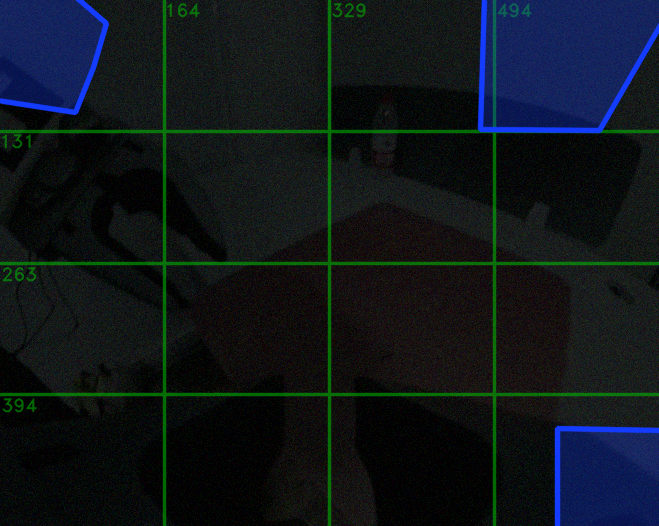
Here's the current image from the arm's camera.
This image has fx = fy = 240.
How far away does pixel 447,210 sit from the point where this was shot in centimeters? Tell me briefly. 51 cm, roughly.
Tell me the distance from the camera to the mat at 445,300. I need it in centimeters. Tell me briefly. Looks like 29 cm.
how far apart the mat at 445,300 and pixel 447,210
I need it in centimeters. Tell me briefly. I get 30 cm.
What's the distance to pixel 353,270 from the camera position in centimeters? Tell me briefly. About 34 cm from the camera.
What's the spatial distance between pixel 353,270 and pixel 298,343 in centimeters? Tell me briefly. About 13 cm.
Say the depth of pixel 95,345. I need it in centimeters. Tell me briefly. Roughly 68 cm from the viewpoint.
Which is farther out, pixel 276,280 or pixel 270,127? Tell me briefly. Pixel 270,127 is further away.
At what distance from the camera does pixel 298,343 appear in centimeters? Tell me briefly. 24 cm from the camera.
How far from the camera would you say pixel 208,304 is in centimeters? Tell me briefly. Maybe 28 cm.
